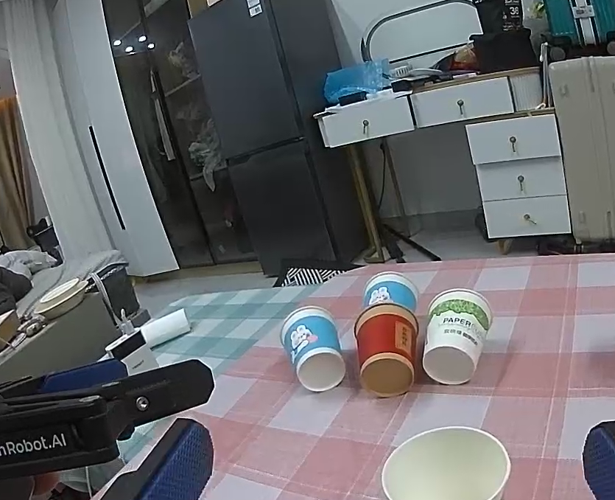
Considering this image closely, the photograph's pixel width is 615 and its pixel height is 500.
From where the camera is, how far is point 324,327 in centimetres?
52.0

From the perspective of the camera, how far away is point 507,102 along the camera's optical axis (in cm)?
151.1

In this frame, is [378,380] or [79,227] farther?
[79,227]

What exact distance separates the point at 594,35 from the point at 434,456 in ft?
5.369

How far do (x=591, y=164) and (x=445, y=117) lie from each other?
58.8cm

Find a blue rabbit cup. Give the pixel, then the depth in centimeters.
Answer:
(313,346), 48.6 centimeters

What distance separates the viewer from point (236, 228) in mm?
2625

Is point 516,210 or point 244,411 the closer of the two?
point 244,411

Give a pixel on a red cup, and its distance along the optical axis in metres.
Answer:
[385,350], 0.438 metres

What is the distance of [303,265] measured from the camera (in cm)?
230.2

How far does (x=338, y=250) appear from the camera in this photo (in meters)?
2.168

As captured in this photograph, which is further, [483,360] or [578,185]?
[578,185]

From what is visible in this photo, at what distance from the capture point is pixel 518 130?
59.66 inches

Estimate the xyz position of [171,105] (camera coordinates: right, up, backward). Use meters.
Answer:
(-0.838, 0.867, -2.540)

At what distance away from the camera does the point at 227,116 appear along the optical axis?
86.13 inches

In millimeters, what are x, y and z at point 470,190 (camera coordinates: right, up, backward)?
(815, 314, -2188)

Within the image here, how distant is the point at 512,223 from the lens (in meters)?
1.681

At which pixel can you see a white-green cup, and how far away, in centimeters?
(449,496), 25.1 centimeters

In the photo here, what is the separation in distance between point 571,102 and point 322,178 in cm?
114.2

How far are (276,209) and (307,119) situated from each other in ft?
1.564
